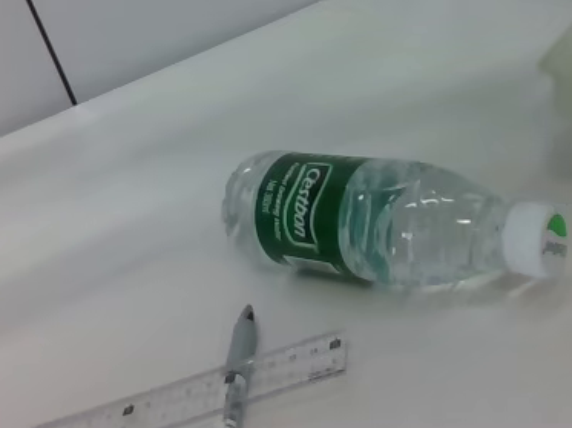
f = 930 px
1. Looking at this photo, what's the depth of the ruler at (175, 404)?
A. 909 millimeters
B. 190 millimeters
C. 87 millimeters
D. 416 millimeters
D.
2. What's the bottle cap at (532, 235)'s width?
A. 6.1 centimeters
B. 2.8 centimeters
B.
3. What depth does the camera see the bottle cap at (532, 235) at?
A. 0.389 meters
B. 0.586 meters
A.
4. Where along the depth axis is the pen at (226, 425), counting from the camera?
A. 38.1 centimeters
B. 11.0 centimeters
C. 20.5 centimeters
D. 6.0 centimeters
A.
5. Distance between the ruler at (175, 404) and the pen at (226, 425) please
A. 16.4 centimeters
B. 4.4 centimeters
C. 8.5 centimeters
B.
